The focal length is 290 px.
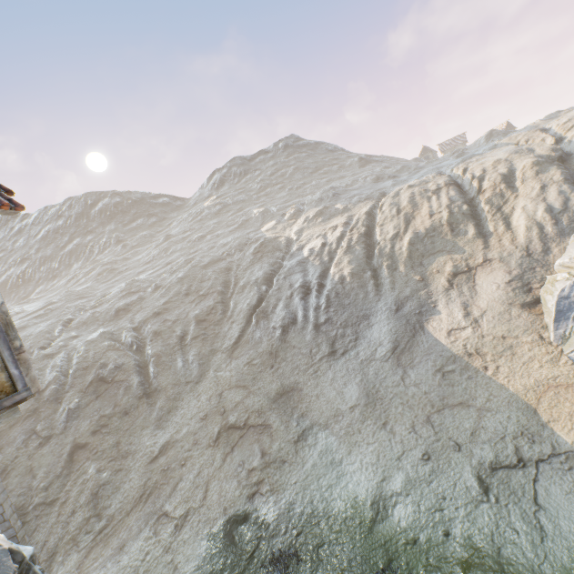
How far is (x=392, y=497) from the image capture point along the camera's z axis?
11.2m

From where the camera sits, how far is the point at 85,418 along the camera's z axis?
68.0 ft

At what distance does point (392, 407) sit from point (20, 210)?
1598 centimetres

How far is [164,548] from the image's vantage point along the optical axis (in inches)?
489

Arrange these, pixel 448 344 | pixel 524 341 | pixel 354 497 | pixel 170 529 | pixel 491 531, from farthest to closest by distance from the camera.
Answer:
pixel 448 344 → pixel 524 341 → pixel 170 529 → pixel 354 497 → pixel 491 531

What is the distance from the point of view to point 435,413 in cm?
1366

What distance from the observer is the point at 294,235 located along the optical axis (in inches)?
1647

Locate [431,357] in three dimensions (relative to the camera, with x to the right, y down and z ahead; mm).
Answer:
(8206, 3969, 16615)

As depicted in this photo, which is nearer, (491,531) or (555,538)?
(555,538)

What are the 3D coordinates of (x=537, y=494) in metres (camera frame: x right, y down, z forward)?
(8.02, 6.65, 9.43)

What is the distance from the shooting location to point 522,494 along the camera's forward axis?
959 cm

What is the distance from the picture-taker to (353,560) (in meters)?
9.78

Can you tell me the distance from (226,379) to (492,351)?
16.5m

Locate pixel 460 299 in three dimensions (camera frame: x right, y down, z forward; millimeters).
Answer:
(11304, 816, 19037)

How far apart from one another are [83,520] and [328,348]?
16413mm

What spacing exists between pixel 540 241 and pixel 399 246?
9.86 metres

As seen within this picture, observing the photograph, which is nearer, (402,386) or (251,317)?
(402,386)

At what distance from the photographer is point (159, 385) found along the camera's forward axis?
22.6m

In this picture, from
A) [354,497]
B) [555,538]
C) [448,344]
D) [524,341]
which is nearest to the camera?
[555,538]

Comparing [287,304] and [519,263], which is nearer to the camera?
[519,263]

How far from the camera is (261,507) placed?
12545 mm

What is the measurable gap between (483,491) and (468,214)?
72.6ft

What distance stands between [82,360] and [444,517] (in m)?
28.2
